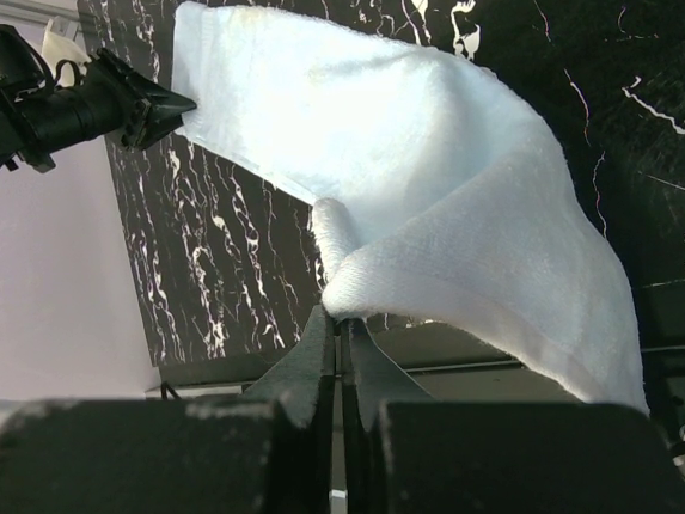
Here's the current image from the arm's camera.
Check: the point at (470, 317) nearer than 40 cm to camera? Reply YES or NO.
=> YES
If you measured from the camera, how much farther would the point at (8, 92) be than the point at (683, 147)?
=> around 17.1 cm
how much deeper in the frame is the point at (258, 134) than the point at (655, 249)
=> around 21.6 cm
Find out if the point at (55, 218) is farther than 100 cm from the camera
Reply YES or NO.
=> NO
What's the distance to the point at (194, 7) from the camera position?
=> around 54.3 cm
